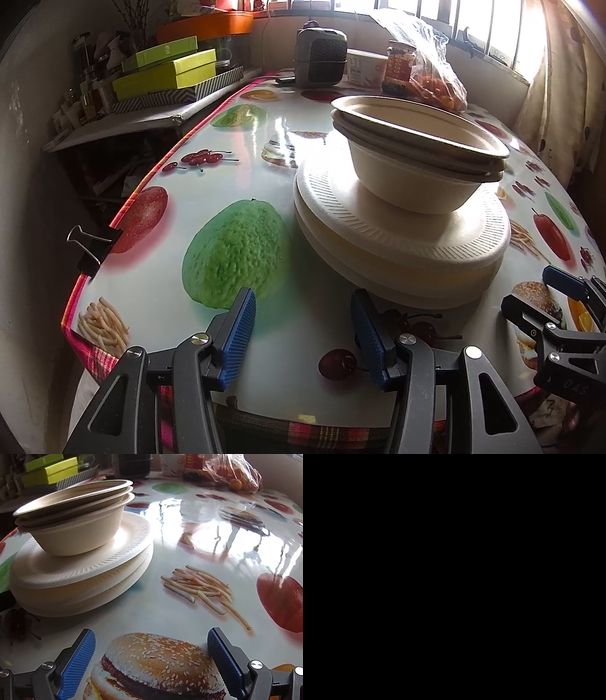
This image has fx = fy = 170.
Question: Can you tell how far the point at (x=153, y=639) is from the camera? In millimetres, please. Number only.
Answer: 117

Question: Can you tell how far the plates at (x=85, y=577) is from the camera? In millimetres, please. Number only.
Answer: 113

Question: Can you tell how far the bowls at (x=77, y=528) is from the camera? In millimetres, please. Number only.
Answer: 118

